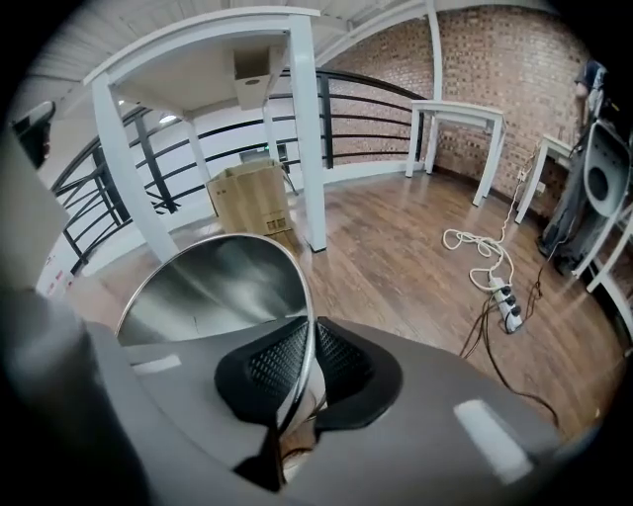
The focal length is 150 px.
Using depth, how far is the spot at pixel (x=357, y=191) from the spot at pixel (x=400, y=171)? Give it in cm. Format: JSON Answer: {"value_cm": 87.0}
what depth is the wastebasket at (x=218, y=282) at
Give it in cm. Format: JSON Answer: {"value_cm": 16.7}
What is the distance between the wastebasket at (x=218, y=282) and the spot at pixel (x=384, y=266), measured point to point? Give it in cm. Format: JSON Answer: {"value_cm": 48.2}
Not the pixel distance, the real one: how far is the spot at pixel (x=437, y=166) from the spot at pixel (x=333, y=361)? Give it in cm. Format: JSON Answer: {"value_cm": 228.9}
Does the gap between the lens and the spot at pixel (x=333, y=361) exceed 20 centimeters? Format: JSON Answer: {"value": false}
Could you estimate how far the spot at pixel (x=373, y=228) is from the camera? Give it in cm. Format: JSON Answer: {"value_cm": 65.8}
